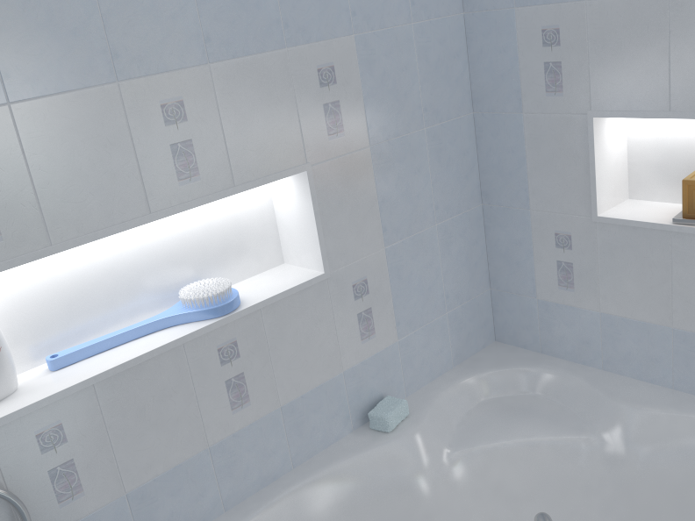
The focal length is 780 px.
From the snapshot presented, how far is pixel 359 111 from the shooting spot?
7.72 feet

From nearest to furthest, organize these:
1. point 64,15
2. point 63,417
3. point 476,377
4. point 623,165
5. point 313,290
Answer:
point 64,15 < point 63,417 < point 313,290 < point 623,165 < point 476,377

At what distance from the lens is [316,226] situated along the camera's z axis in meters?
2.30

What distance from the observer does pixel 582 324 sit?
8.71 feet

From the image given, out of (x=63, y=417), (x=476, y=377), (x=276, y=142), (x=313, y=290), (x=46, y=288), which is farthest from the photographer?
(x=476, y=377)

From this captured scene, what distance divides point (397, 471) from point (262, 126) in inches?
44.3

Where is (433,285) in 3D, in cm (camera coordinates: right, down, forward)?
(30, 9, 270)

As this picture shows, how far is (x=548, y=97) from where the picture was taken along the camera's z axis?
96.8 inches

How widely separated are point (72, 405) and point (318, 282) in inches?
31.0

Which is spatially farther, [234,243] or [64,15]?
[234,243]

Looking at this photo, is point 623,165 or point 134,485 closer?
point 134,485

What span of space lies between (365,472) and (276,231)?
31.4 inches

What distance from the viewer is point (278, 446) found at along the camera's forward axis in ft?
7.65

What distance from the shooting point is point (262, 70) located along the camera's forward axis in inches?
82.8

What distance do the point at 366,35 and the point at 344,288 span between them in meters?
0.76

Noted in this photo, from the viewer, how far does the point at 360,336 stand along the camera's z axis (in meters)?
2.49

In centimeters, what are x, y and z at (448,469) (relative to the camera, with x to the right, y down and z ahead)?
(32, 67, 246)

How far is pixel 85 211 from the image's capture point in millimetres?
1836

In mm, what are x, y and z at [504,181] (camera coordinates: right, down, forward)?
(547, -277, 2702)

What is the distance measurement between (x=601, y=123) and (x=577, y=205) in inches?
10.8

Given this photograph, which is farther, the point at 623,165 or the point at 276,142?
the point at 623,165

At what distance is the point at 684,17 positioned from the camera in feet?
6.77

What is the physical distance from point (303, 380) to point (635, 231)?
112 cm
